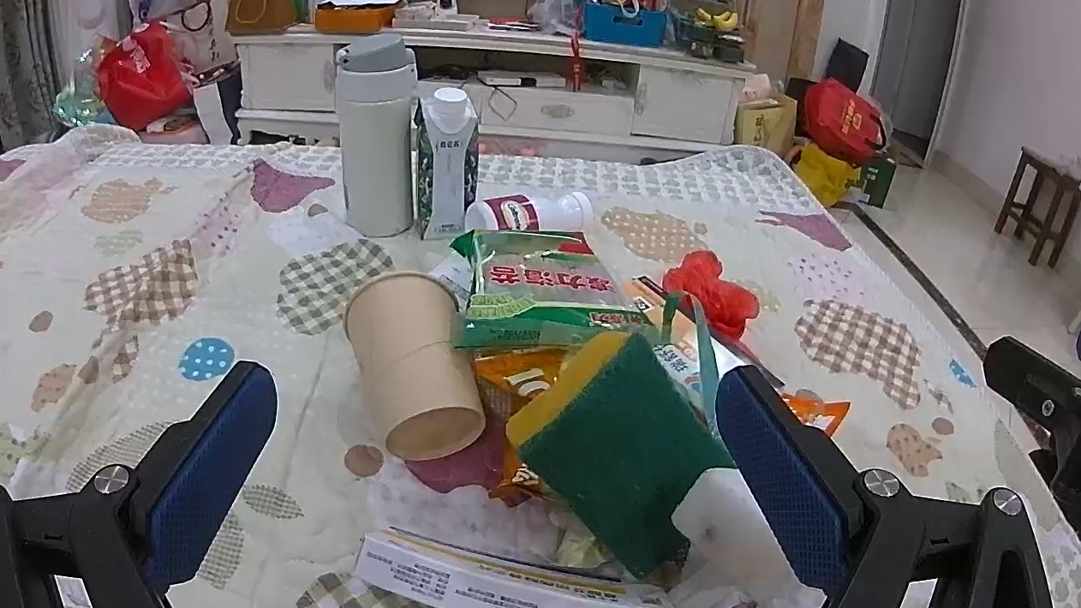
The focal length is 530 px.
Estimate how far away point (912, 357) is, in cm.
33.7
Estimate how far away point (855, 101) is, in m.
1.606
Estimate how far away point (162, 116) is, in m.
1.808
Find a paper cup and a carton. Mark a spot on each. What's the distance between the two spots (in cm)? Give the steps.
Paper cup: pixel (412, 367), depth ~ 25.3 cm
Carton: pixel (446, 169), depth ~ 44.1 cm
Offset across the image ~ 11.8 cm
Depth offset = 44.1 - 25.3 = 18.8 cm
Distance = sqrt(offset across the image**2 + depth offset**2) = sqrt(11.8**2 + 18.8**2) = 22.2 cm
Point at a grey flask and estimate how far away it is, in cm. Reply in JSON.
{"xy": [376, 139], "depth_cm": 42.7}
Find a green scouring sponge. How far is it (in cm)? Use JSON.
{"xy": [612, 443], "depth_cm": 18.9}
